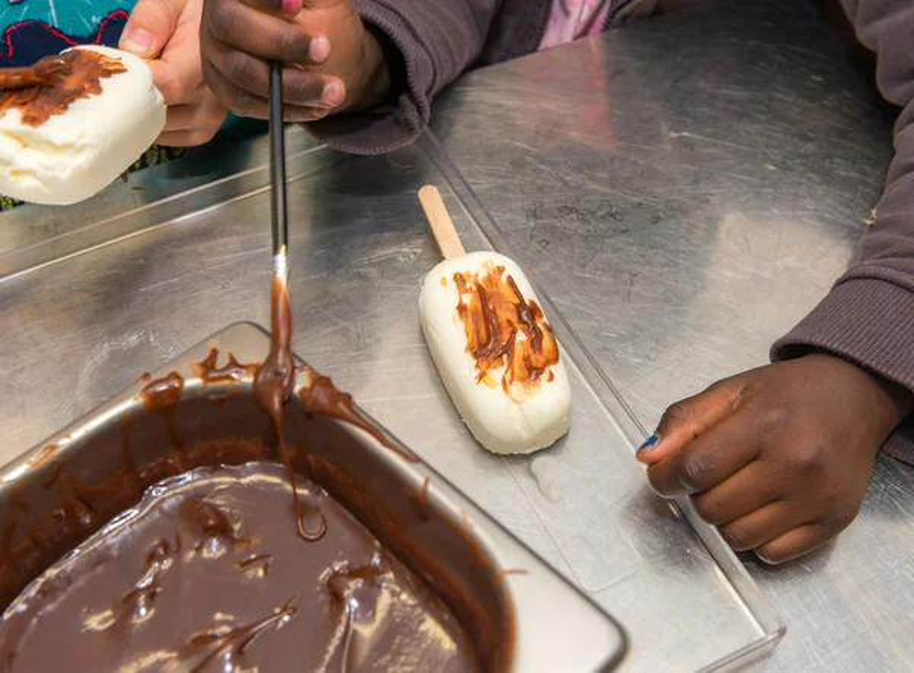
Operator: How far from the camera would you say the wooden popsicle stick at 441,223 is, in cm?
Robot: Depth: 53.1 cm.
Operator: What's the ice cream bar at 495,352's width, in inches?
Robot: I'd say 1.8 in.
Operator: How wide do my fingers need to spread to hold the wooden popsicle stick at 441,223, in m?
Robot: About 0.008 m.
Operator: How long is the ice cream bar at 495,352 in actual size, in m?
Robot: Approximately 0.079 m.
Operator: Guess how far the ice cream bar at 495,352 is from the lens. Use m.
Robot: It's 0.469 m away.
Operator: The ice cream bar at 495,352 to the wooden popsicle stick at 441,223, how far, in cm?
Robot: I get 8.6 cm.
